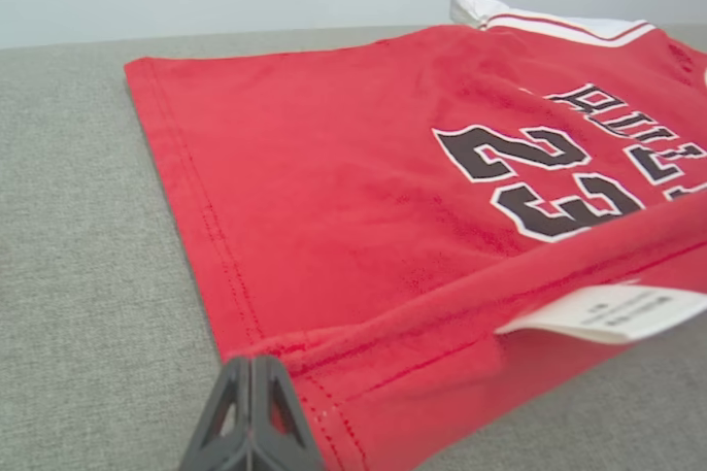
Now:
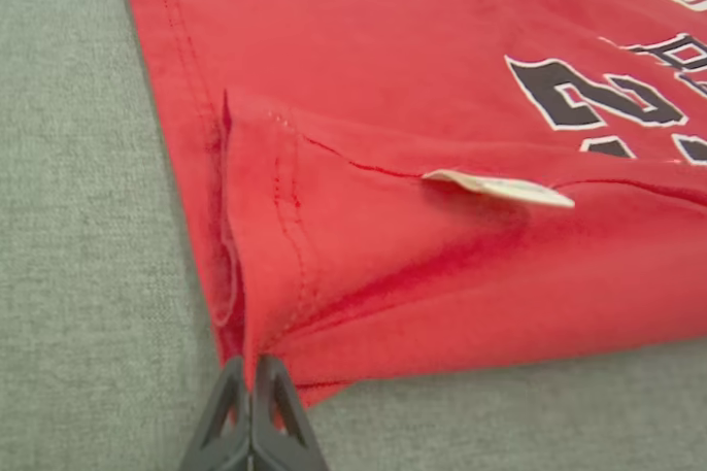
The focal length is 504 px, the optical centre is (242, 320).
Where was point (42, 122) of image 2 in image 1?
[132, 290]
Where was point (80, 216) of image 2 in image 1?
[175, 366]
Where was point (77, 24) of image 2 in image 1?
[139, 196]
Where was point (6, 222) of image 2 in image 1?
[124, 378]
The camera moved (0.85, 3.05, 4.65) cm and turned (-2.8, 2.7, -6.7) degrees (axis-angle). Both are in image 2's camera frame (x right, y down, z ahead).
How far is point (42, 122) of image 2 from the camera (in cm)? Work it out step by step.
Same point in image 1: (132, 290)
Lens distortion: small
Without the rotation = (132, 290) rotated by (2.8, -2.7, 6.7) degrees = (112, 250)
Parallax in y = 250 - 122 = 128 px
Pixels from centre = 250 - 320 = -70 px
Depth = (focal length * move down - pixels from centre * move ahead) / parallax = (504 * 3.05 - (-70) * 4.65) / 128 = (1537.2 - (-325.5)) / 128 = 1862.7 / 128 = 14.6 cm
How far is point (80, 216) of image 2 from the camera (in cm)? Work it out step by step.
Same point in image 1: (175, 366)
Lens distortion: small
Without the rotation = (175, 366) rotated by (2.8, -2.7, 6.7) degrees = (147, 332)
Parallax in y = 332 - 216 = 116 px
Pixels from centre = 332 - 320 = 12 px
Depth = (focal length * move down - pixels from centre * move ahead) / parallax = (504 * 3.05 - 12 * 4.65) / 116 = (1537.2 - 55.8) / 116 = 1481.4 / 116 = 12.8 cm
